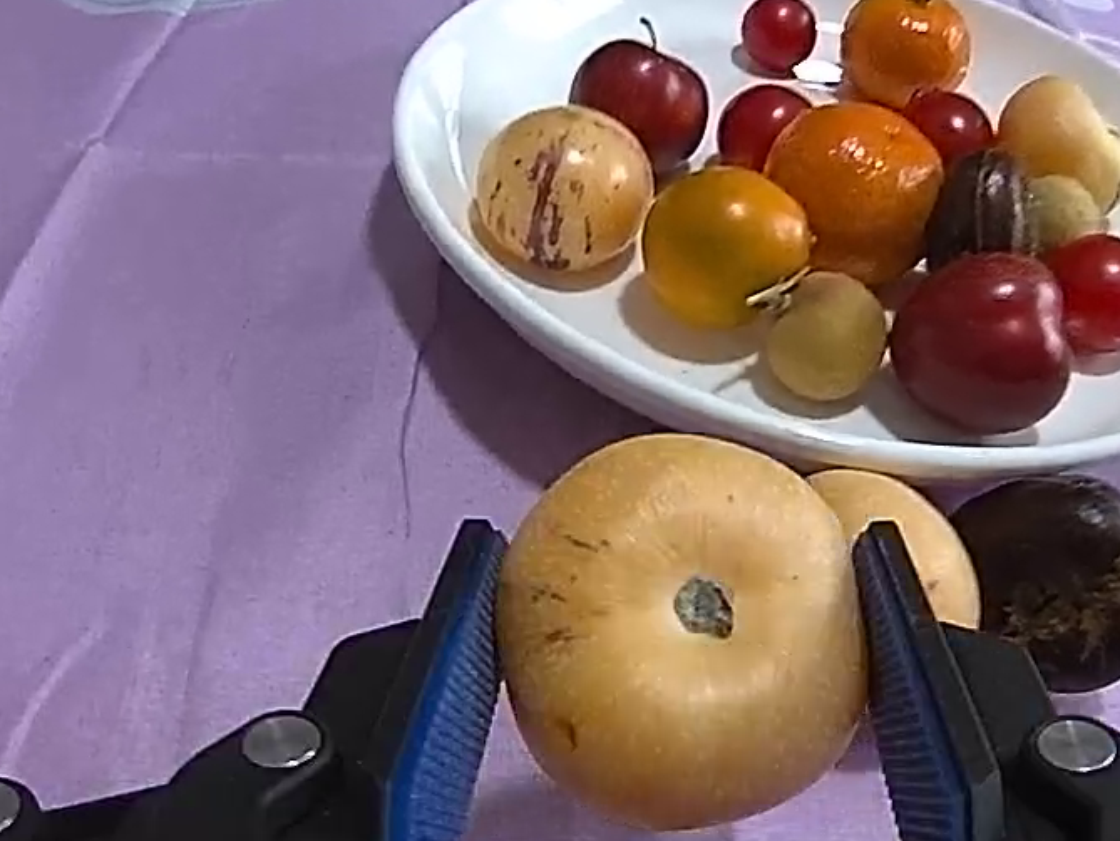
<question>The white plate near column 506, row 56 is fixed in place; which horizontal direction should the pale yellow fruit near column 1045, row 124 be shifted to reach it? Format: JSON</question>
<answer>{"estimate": "left"}</answer>
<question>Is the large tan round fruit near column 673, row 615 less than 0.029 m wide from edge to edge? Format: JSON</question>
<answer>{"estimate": false}</answer>
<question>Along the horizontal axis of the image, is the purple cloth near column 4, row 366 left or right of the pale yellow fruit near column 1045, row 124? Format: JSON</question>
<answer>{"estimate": "left"}</answer>
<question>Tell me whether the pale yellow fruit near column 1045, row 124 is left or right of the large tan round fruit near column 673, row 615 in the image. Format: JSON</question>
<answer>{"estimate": "right"}</answer>
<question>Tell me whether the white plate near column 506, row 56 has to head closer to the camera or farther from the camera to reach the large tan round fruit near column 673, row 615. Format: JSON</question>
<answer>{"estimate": "closer"}</answer>
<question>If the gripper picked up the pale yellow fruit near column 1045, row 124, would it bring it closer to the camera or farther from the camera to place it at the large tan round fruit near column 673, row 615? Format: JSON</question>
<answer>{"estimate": "closer"}</answer>
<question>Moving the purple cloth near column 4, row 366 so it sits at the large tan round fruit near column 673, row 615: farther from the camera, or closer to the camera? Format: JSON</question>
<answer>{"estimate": "closer"}</answer>
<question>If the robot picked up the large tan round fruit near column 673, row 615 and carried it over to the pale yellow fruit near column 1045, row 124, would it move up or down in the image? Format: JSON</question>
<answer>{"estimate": "up"}</answer>
